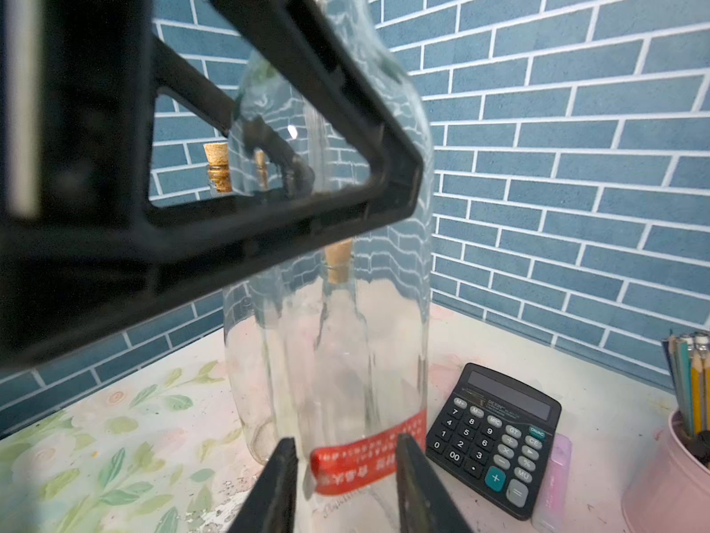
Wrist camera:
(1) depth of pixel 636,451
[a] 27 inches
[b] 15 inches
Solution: [b] 15 inches
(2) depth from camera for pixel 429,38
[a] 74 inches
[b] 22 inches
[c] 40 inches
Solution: [b] 22 inches
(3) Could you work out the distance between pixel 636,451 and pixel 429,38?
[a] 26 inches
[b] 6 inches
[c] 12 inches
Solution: [a] 26 inches
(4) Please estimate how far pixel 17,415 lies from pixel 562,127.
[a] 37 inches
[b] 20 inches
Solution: [a] 37 inches
